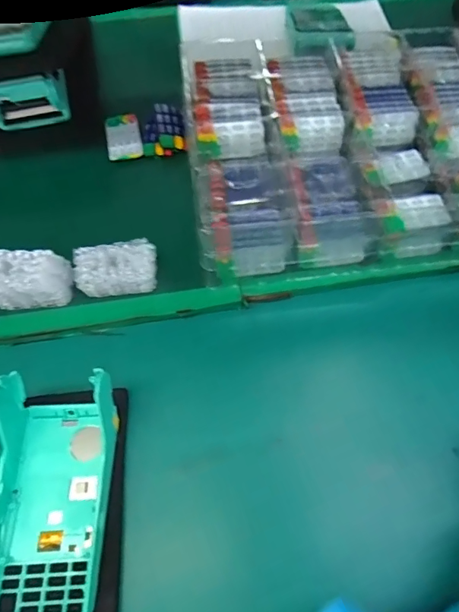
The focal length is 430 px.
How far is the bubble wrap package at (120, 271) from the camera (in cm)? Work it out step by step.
Edges: (73, 273), (157, 265)
Actual size: about 8.0 cm
Size in pixels = sqrt((157 - 73)^2 + (273 - 265)^2) = 84 px
Distance from the camera = focal length * actual size / size in pixels = 430 * 8.0 / 84 = 41.0 cm
